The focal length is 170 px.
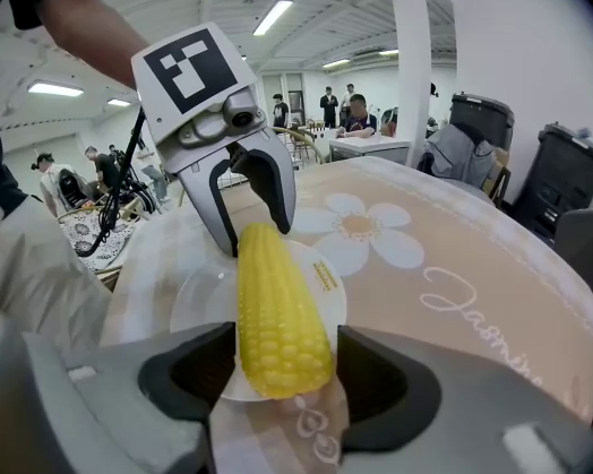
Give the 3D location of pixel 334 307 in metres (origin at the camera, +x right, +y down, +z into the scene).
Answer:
(0.031, 0.055, 0.127)

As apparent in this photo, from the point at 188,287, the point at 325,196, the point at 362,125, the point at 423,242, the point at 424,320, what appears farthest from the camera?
the point at 362,125

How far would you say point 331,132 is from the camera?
13.438 feet

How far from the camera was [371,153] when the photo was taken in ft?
4.386

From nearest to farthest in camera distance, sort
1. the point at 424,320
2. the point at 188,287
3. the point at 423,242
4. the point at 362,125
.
1. the point at 424,320
2. the point at 188,287
3. the point at 423,242
4. the point at 362,125

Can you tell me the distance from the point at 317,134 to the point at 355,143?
3.087 metres

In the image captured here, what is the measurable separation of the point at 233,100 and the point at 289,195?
10.2cm

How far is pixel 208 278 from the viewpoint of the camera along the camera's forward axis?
0.166 metres

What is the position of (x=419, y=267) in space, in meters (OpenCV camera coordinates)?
(0.131, 0.032, 0.160)

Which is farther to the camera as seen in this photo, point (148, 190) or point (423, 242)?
point (148, 190)

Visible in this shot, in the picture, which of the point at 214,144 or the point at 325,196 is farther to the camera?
the point at 325,196

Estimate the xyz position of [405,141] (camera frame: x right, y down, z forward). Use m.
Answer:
(1.085, -0.937, 1.416)

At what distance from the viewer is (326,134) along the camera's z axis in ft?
13.304

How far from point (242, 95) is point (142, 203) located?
1.942 metres

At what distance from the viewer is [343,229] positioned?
8.60 inches

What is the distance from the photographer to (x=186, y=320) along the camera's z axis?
0.125 m

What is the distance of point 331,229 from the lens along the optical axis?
221 millimetres

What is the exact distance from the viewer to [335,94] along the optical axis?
15.241 ft

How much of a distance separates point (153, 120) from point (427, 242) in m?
0.294

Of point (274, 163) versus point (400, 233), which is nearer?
point (274, 163)

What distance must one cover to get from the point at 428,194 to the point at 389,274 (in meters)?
0.229

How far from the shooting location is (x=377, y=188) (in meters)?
0.304

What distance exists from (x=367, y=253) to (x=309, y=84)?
22.205 feet
